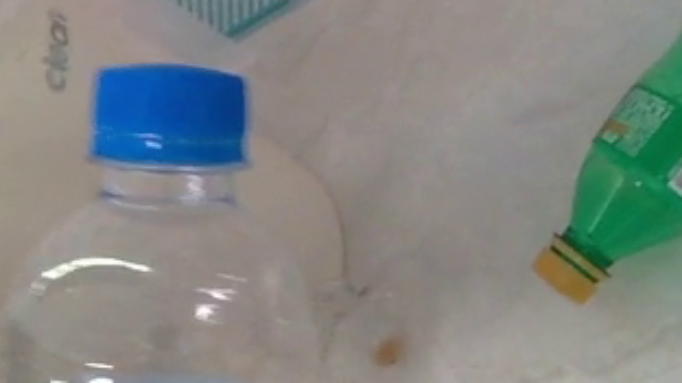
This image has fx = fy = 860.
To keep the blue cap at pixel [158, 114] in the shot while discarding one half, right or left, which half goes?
Right
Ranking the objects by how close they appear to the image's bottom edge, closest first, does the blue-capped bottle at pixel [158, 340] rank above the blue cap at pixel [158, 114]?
Yes
